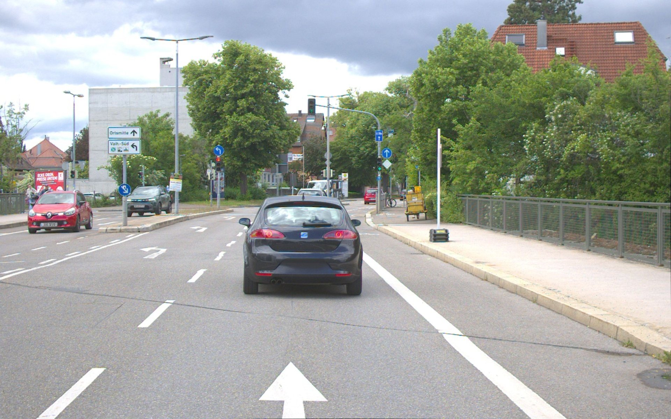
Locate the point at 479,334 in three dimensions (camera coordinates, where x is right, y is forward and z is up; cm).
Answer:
(158, 1292, -138)

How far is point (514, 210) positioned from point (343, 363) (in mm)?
25602

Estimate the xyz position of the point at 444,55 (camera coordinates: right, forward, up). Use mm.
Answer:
(4493, 48488, 6026)

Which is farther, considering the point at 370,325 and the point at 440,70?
the point at 440,70

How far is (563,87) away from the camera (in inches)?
1641

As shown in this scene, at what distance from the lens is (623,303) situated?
14.9 metres

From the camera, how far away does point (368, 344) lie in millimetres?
12014

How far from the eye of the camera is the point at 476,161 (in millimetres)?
44379

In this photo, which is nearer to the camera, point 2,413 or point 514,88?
point 2,413

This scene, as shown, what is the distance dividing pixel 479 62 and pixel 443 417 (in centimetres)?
4121

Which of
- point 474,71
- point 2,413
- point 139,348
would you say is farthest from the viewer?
point 474,71

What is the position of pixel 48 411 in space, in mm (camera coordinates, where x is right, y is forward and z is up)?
(-1937, 8141, -1395)

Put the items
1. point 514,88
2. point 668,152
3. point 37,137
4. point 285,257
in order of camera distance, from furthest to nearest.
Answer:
point 37,137
point 514,88
point 668,152
point 285,257

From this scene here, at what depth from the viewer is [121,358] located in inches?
421

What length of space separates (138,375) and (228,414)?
183cm

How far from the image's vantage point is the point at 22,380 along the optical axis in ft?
31.1

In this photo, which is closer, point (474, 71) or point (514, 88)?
point (514, 88)

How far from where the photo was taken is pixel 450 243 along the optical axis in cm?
2975

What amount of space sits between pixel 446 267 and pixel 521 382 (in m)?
13.8

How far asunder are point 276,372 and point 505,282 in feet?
33.7

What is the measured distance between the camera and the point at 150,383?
941 cm

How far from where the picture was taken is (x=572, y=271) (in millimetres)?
20234

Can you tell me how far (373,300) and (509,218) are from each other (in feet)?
68.3
